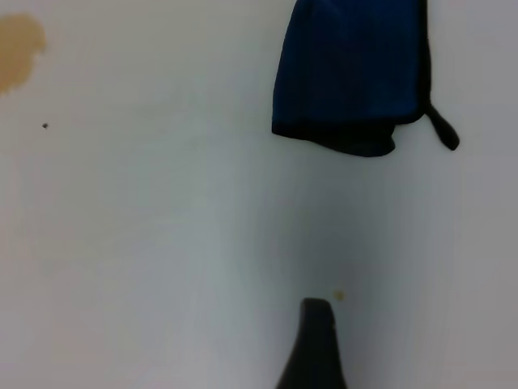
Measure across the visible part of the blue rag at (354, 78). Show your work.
Physical size ≈ 12.5 cm
Endpoints: (277, 78), (430, 78)
Size in the image = 430 - 277 = 153 px
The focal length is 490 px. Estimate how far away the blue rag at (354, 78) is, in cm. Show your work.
Depth = focal length · physical size / size in the image = 490 · 12.5 / 153 = 40.0 cm
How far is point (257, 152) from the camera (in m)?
0.394
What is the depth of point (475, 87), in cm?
40.7
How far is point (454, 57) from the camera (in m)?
0.409
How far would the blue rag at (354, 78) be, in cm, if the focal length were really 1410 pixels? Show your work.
Depth = focal length · physical size / size in the image = 1410 · 12.5 / 153 = 115.2 cm
